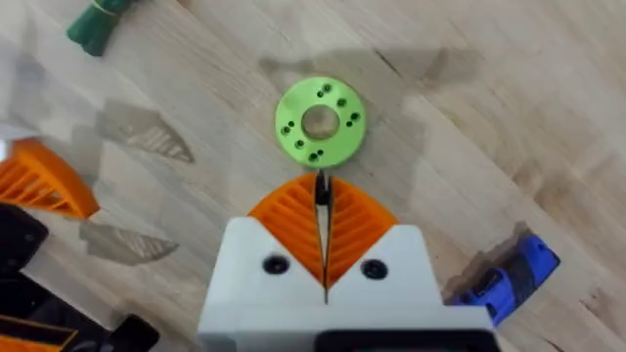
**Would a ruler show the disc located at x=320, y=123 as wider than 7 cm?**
yes

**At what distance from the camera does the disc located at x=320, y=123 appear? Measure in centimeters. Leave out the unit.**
36

